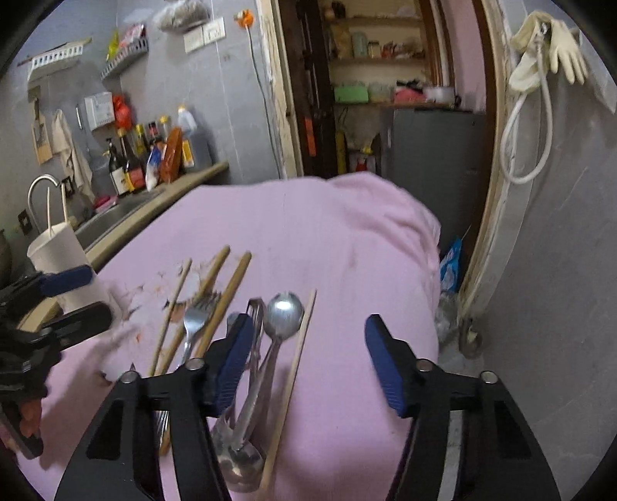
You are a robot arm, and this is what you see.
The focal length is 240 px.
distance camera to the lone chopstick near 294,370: 0.154 metres
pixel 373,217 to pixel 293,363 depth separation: 0.122 metres
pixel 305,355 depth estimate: 0.165 metres
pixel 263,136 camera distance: 0.690 metres
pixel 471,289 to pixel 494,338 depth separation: 0.137 metres
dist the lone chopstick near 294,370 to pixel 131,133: 1.051 metres
